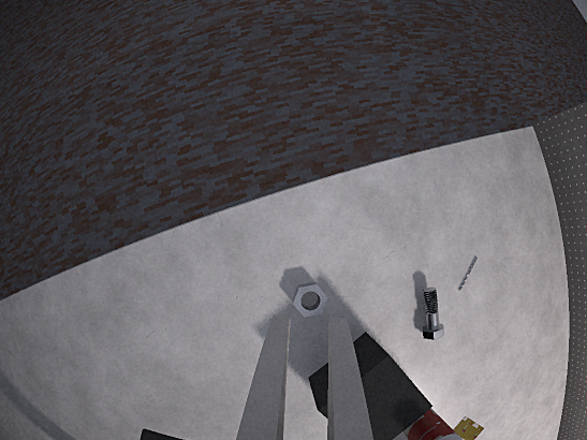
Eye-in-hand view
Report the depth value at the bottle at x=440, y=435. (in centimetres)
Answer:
25.8 centimetres
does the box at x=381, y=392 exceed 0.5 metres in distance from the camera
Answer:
no
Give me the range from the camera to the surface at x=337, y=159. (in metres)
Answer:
1.178 metres
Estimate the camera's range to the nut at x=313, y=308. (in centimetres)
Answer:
34.2 centimetres
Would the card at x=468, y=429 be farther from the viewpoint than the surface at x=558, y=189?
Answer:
no
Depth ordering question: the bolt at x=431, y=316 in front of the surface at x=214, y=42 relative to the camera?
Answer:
yes
